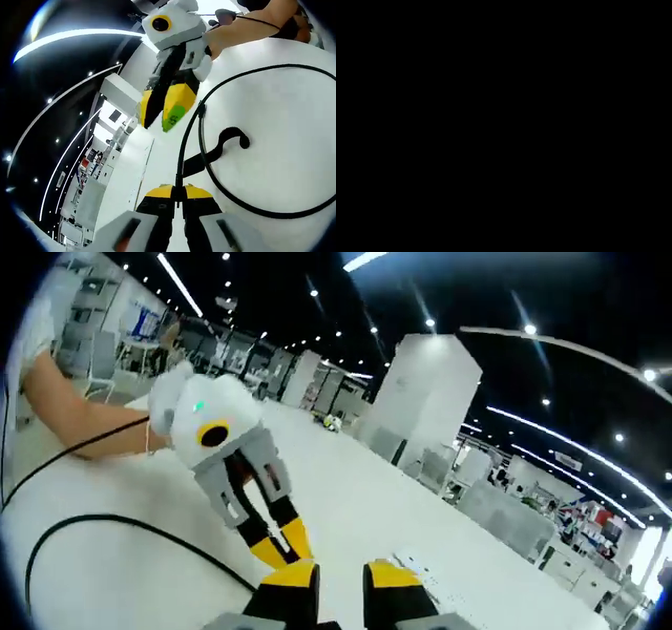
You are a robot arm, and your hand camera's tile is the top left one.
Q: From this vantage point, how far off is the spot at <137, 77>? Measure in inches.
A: 190.9 inches
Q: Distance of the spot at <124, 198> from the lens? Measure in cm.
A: 30.7 centimeters
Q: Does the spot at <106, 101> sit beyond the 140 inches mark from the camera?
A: yes
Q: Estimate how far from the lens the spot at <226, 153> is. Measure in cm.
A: 13.5 centimeters
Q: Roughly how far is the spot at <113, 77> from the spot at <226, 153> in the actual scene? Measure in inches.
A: 189.6 inches
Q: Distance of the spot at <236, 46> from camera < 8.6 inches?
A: no
